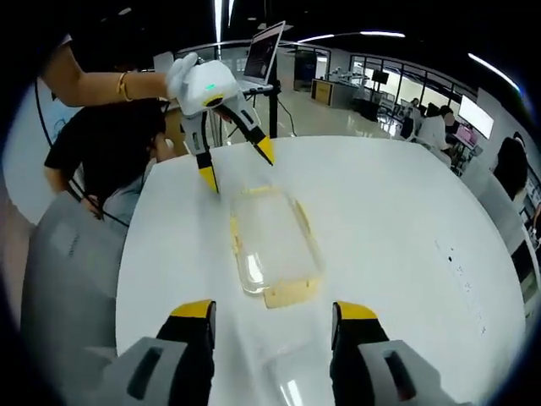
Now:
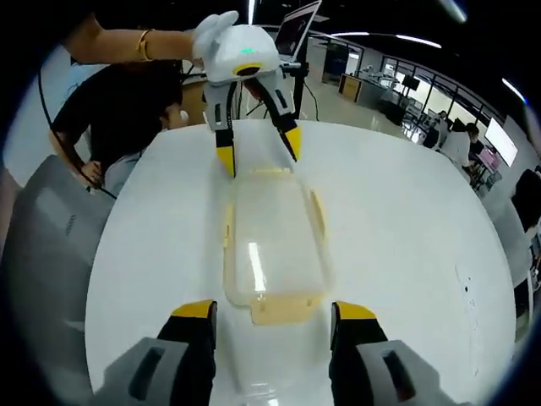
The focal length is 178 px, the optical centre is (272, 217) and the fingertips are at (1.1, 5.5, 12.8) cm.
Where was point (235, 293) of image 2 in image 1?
[248, 285]
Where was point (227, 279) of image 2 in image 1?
[241, 276]
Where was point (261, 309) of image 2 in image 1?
[272, 294]
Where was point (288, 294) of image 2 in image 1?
[290, 280]
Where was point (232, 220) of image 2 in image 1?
[238, 231]
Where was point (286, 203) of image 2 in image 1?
[276, 213]
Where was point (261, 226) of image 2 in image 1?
[259, 233]
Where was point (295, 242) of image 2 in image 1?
[288, 242]
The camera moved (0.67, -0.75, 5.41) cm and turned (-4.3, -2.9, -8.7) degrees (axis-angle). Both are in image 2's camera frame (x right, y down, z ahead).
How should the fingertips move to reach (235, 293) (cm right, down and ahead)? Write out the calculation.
Same point in image 1: (248, 285)
Lens distortion: small
With the camera's turn undone = (248, 285) rotated by (4.3, 2.9, 8.7) degrees = (249, 266)
Parallax in y = 266 − 293 = -27 px
Pixels from centre = 266 − 217 = 49 px
Depth = (focal length × move down − pixels from centre × move ahead) ÷ parallax = (178 × (-0.75) − 49 × 5.41) ÷ (-27) = (-133.5 − 265.09) ÷ (-27) = -398.59 ÷ (-27) = 14.8 cm
Right of the camera ≈ -3.3 cm
Down from the camera ≈ 6.8 cm
Offset = (right, down, depth) − fingertips = (-3.3, 6.8, 14.8) − (1.1, 5.5, 12.8) = (-4.4, 1.3, 2.0) cm
Between the fingers? no
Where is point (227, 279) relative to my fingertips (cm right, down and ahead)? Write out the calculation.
Same point in image 1: (241, 276)
Lens distortion: small
With the camera's turn undone = (241, 276) rotated by (4.3, 2.9, 8.7) degrees = (243, 257)
Parallax in y = 257 − 279 = -22 px
Pixels from centre = 257 − 217 = 40 px
Depth = (focal length × move down − pixels from centre × move ahead) ÷ parallax = (178 × (-0.75) − 40 × 5.41) ÷ (-22) = (-133.5 − 216.4) ÷ (-22) = -349.9 ÷ (-22) = 15.9 cm
Right of the camera ≈ -4.2 cm
Down from the camera ≈ 6.0 cm
Offset = (right, down, depth) − fingertips = (-4.2, 6.0, 15.9) − (1.1, 5.5, 12.8) = (-5.3, 0.5, 3.1) cm
Between the fingers? no
